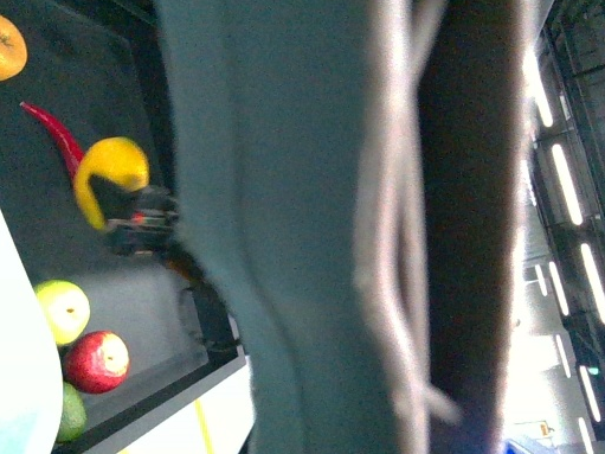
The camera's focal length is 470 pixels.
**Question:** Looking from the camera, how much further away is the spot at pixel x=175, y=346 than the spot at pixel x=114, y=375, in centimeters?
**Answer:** 21.8

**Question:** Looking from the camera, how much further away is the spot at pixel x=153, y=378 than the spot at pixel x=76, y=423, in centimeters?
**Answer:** 20.1

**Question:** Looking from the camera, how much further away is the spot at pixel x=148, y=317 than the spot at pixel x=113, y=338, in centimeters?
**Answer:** 15.9

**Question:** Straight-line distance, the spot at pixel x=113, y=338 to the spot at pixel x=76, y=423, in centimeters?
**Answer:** 11.3

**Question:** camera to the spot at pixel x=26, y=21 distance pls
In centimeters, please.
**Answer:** 68.9

